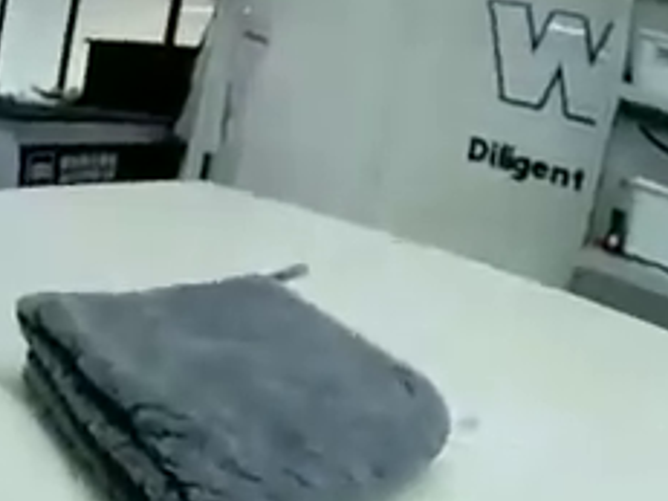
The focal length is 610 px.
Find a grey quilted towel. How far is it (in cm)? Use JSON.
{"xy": [221, 403], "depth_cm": 26.3}
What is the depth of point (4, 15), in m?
4.47
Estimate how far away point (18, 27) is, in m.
4.40
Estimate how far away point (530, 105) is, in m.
2.27
